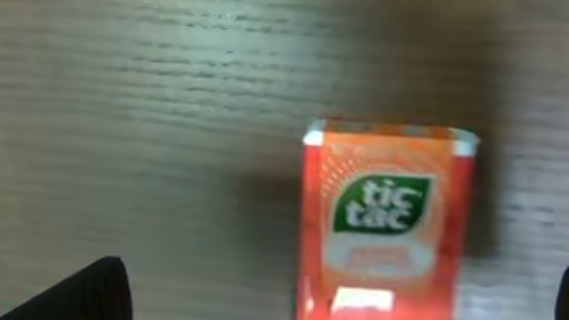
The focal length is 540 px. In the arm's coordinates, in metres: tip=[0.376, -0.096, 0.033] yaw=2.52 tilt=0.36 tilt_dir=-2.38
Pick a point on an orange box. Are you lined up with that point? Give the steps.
Orange box: at (385, 254)
Spot straight below the gripper: (332, 242)
Error right in the picture ≈ 0.013 m
Error up in the picture ≈ -0.003 m
Picture right, in the arm's axes = (cos(yaw), sin(yaw)) = (cos(2.52), sin(2.52)) = (-0.813, 0.582)
Picture up, in the arm's axes = (-sin(yaw), cos(yaw)) = (-0.582, -0.813)
Move = error right * picture right + error up * picture up = 0.013 * (-0.813, 0.582) + (-0.003) * (-0.582, -0.813) = (-0.009, 0.010) m
Target = tip + move = (0.376, -0.096) + (-0.009, 0.010) = (0.367, -0.086) m
Length of the move = sqrt((-0.009)^2 + 0.010^2) = 0.013 m
Lined up (within 0.02 m)? 0.013 < 0.02, so yes
